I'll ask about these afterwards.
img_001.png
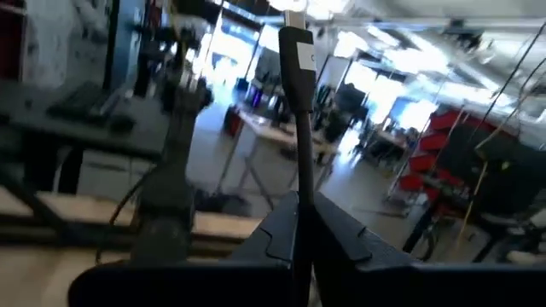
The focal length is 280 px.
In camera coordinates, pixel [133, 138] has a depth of 100.3 centimeters.
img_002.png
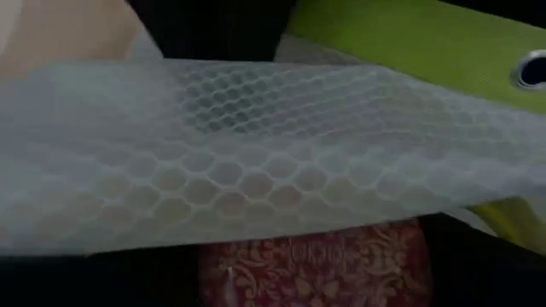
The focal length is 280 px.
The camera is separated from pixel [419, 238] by 7.5 centimeters.
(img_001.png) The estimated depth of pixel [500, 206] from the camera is 200.4 centimeters.
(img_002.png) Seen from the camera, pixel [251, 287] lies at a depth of 6.9 centimeters.
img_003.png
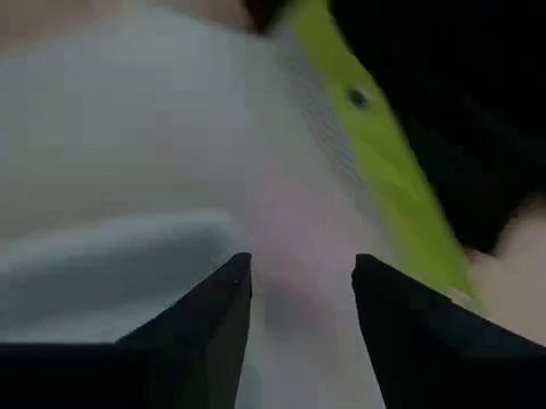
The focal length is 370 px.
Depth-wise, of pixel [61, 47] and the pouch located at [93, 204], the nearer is the pouch located at [93, 204].
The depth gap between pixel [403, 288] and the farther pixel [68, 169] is 11.6 centimeters.
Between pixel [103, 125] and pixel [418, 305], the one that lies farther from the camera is pixel [103, 125].
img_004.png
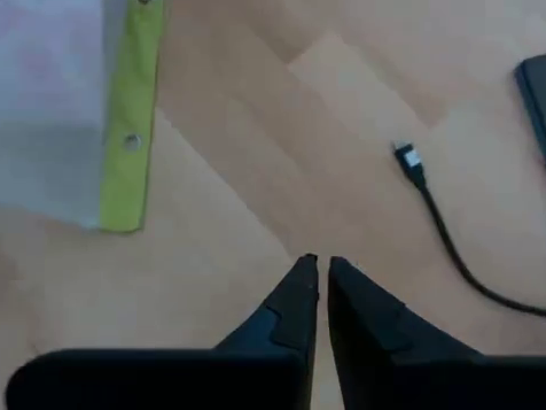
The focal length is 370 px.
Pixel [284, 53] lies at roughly 25.7 centimeters from the camera.
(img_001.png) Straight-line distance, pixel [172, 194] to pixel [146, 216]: 4.5 centimeters.
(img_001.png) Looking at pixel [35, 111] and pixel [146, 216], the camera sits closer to pixel [146, 216].
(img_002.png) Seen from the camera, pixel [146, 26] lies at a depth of 8.6 centimeters.
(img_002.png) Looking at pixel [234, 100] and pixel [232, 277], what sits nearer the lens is pixel [232, 277].
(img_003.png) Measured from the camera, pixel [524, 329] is 20.6 centimeters away.
